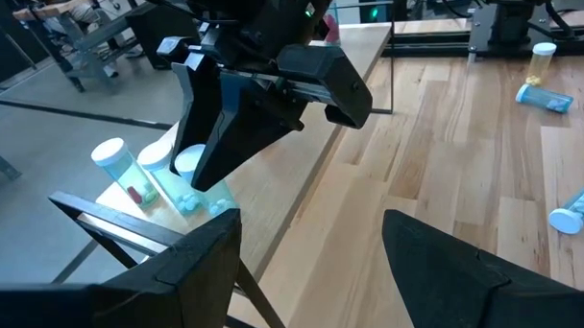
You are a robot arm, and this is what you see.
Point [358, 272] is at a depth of 33.8 cm.
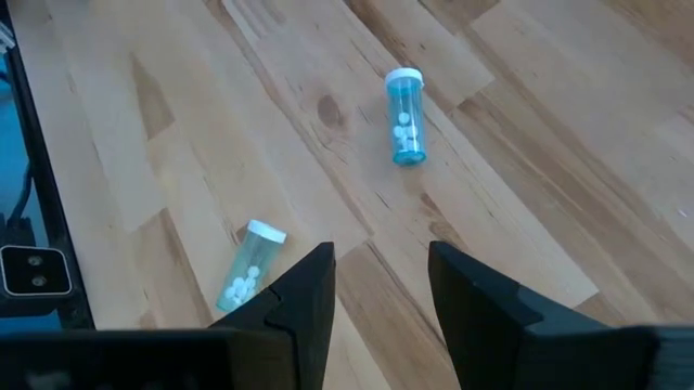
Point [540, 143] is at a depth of 22.4 cm.
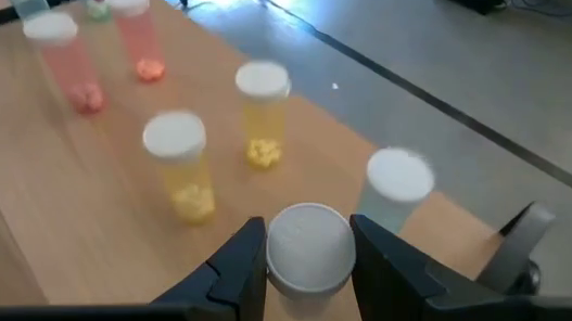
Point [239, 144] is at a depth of 23.1 cm.
